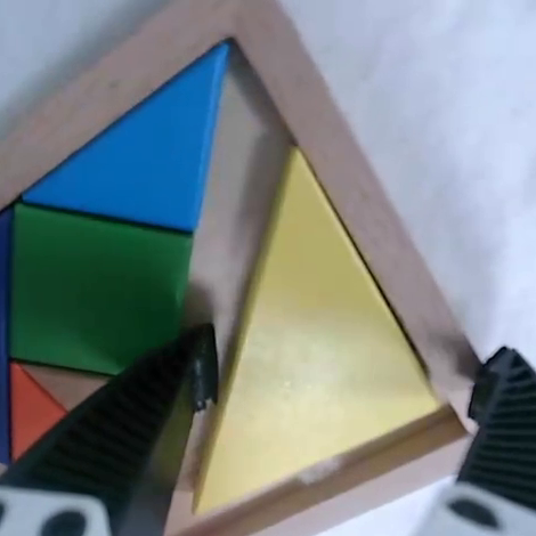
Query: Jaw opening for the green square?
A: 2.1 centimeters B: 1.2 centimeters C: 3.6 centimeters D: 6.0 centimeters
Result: C
